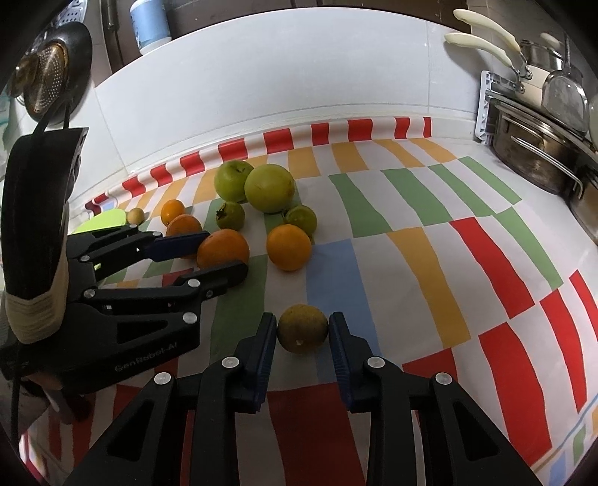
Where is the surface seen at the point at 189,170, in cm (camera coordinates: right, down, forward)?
(-19.4, -14.9, 34.3)

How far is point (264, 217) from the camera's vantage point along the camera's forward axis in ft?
0.753

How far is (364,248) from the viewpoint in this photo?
0.183 metres

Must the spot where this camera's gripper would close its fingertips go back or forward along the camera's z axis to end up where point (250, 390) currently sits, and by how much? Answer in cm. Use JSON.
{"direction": "back", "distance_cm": 5.9}

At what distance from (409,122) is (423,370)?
388 mm

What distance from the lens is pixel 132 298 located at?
90 millimetres

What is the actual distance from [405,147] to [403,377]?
358 mm

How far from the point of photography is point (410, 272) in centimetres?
16.0

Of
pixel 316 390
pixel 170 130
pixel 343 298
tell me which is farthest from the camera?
pixel 170 130

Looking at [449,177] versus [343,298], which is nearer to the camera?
[343,298]

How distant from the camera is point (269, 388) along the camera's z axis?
0.119 metres

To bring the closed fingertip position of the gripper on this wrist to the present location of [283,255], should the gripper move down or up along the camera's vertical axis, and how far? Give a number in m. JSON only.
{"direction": "up", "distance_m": 0.038}

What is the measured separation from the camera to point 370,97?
0.311 m

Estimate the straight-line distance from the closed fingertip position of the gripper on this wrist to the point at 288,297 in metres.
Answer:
0.035

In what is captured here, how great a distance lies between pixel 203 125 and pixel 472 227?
0.406 metres

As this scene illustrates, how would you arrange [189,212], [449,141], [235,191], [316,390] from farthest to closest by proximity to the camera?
[449,141]
[189,212]
[235,191]
[316,390]

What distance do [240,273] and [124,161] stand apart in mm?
393

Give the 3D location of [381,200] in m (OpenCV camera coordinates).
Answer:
(0.082, -0.059, 0.224)

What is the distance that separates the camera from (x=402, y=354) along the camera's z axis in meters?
0.121

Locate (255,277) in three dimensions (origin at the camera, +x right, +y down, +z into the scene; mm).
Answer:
(-36, 16, 178)

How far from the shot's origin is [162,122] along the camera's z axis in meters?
0.289

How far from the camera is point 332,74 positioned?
0.279 metres

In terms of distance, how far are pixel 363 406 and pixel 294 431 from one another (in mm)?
62

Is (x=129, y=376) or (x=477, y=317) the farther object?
(x=477, y=317)

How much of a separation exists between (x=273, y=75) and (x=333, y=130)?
0.134 metres

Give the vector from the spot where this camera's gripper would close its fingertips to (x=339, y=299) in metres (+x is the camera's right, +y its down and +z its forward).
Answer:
(0.024, -0.008, 0.025)

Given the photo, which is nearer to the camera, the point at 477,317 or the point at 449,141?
the point at 477,317
